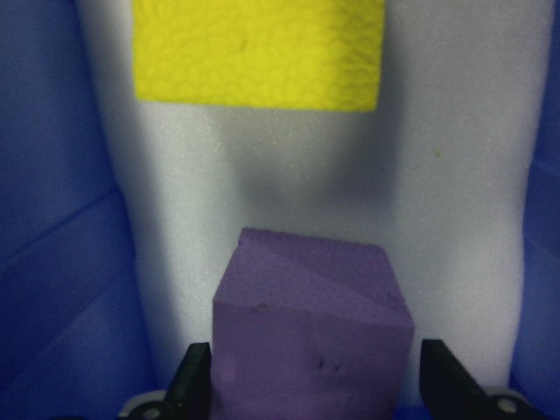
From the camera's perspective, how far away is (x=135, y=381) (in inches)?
7.28

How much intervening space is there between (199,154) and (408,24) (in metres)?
0.09

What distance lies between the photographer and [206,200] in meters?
0.17

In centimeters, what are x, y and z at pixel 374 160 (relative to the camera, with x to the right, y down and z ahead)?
(3.7, -2.0, 16.5)

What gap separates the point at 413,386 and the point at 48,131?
191mm

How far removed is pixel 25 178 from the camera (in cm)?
12.5

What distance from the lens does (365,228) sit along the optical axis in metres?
0.17

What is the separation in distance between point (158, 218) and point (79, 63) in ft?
0.22

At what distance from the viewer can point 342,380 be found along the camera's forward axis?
0.404ft

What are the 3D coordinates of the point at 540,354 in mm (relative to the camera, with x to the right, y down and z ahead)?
(105, 59, 165)

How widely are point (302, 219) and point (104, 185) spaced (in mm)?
83

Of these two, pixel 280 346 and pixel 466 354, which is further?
pixel 466 354

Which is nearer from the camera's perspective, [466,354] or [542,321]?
[542,321]

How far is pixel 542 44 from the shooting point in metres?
0.15

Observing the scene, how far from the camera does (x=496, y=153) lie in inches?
6.29

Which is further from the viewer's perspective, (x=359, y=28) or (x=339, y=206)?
(x=339, y=206)

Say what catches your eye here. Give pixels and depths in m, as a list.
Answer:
- yellow foam block (257, 52): 0.096 m
- purple foam block (311, 337): 0.120 m

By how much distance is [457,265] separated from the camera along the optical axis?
17.6 cm
